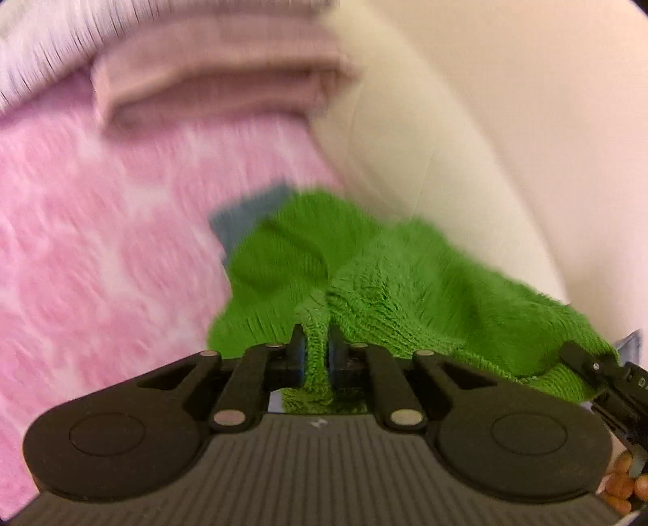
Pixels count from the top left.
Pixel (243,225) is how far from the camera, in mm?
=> I'd estimate 428 mm.
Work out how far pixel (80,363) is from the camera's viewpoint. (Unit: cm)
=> 24.7 cm from the camera.
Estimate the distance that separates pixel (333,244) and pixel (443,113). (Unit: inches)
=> I'd say 13.0 in.
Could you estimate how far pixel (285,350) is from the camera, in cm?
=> I'd say 10.5 cm.
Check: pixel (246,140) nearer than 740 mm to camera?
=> yes
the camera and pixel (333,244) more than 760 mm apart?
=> no
